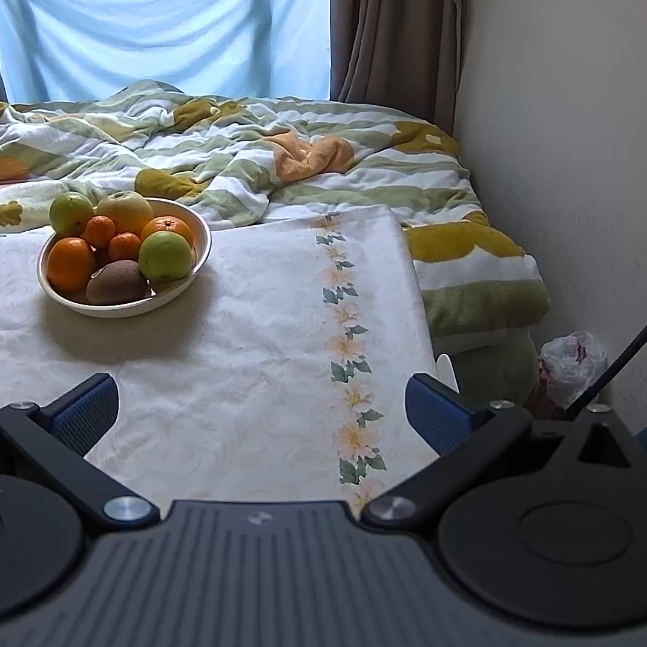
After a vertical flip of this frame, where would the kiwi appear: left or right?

Left

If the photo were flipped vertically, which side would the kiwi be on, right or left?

Left

